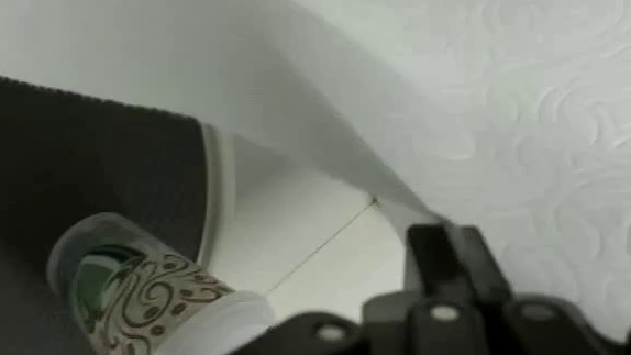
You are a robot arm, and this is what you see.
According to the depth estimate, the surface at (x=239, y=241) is 62 centimetres from the camera.
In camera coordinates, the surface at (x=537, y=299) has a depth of 13 centimetres.
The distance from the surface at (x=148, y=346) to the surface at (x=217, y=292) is 4 centimetres.
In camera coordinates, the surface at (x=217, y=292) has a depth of 41 centimetres.
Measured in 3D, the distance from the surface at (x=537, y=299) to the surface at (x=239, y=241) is 50 centimetres.
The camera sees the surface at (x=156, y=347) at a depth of 39 centimetres.
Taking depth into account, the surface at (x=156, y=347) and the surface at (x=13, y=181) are 12 centimetres apart.
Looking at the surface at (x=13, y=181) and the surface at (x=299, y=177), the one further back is the surface at (x=299, y=177).
